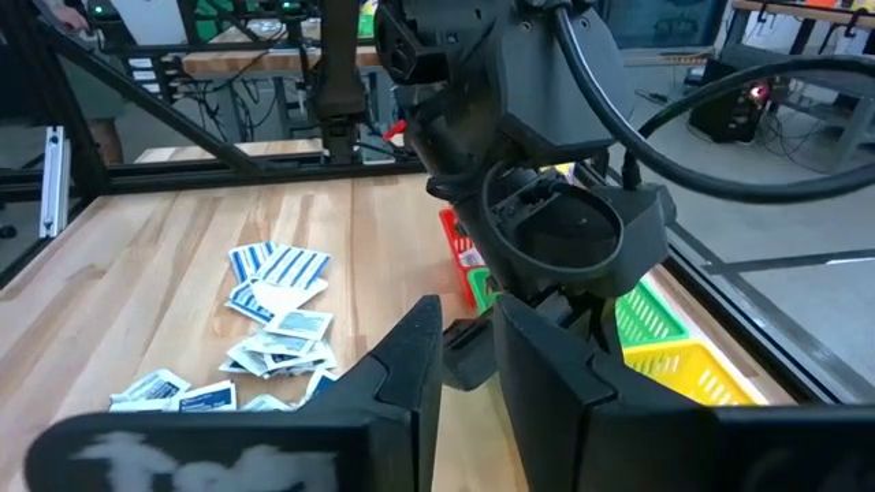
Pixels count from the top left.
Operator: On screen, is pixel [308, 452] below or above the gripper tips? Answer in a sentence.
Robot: In the photo, pixel [308, 452] is below the gripper tips.
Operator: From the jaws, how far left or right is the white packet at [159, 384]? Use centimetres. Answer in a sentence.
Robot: The left-right offset of the white packet at [159, 384] with respect to the end effector is 23.9 cm left.
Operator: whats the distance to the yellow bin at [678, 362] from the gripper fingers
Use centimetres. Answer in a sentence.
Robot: The distance from the fingertips to the yellow bin is 29.5 cm.
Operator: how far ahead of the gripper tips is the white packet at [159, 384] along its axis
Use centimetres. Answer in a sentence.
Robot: Along the gripper's pointing direction, the white packet at [159, 384] lies ahead of the fingertips by 20.2 cm.
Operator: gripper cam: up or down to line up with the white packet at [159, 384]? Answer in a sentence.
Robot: In the wrist camera frame, the gripper points at the white packet at [159, 384] by going down.
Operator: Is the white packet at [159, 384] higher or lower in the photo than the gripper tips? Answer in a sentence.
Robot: The white packet at [159, 384] is lower in the photo.
